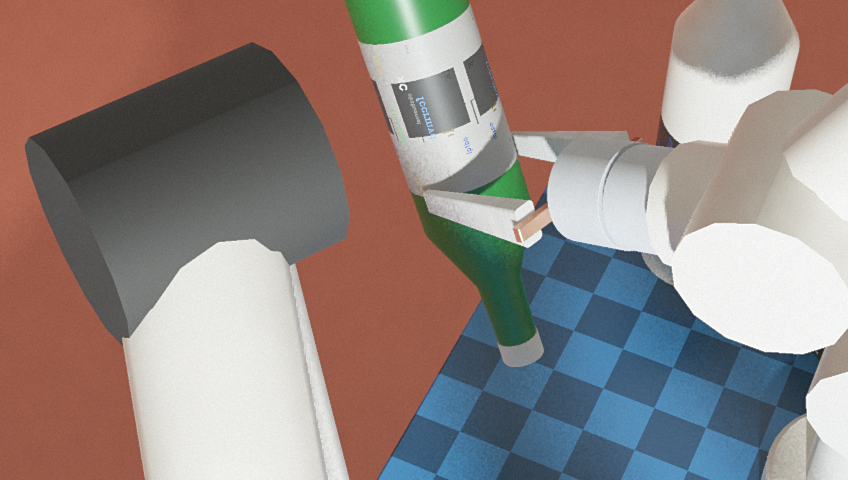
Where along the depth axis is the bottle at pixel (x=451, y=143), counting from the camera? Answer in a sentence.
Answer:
In this image, the depth of the bottle at pixel (x=451, y=143) is roughly 1.000 m.
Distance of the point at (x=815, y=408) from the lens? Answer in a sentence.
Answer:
From the viewpoint of this photo, the point at (x=815, y=408) is 0.974 m away.
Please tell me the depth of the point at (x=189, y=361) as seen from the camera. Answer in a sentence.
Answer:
In camera coordinates, the point at (x=189, y=361) has a depth of 0.527 m.
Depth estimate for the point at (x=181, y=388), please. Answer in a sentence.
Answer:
The depth at the point at (x=181, y=388) is 0.527 m.
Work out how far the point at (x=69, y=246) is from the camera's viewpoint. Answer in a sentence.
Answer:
The distance between the camera and the point at (x=69, y=246) comes out to 0.568 m.
